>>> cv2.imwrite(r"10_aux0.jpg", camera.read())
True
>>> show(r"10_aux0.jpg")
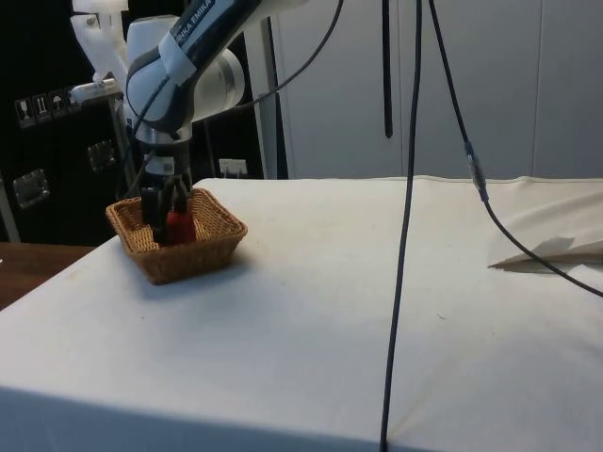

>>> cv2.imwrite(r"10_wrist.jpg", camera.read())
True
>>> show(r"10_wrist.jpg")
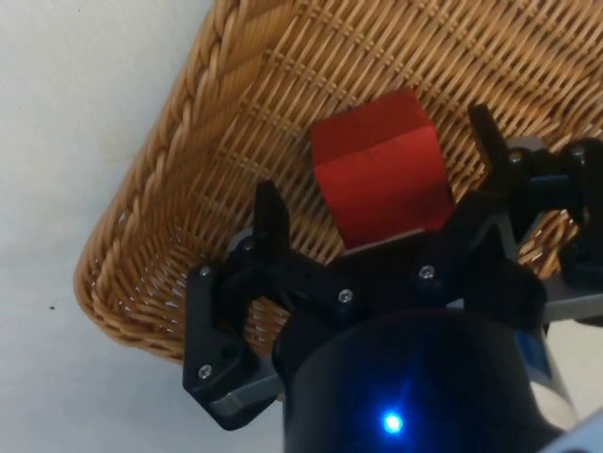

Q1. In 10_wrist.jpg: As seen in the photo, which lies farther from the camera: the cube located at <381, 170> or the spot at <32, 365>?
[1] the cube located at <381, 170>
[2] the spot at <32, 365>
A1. [2]

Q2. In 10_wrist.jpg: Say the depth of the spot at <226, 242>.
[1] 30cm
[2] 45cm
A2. [1]

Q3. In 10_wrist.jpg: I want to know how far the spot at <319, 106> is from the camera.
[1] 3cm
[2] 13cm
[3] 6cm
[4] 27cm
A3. [4]

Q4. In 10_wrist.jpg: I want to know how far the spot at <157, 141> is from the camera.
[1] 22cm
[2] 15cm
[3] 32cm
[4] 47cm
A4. [1]

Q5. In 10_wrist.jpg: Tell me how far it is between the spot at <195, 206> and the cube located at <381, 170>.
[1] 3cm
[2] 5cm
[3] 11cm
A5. [3]

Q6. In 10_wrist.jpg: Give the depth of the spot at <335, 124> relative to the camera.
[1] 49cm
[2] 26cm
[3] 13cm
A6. [2]

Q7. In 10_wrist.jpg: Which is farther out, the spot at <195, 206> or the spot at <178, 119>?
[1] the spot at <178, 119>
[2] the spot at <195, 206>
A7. [2]

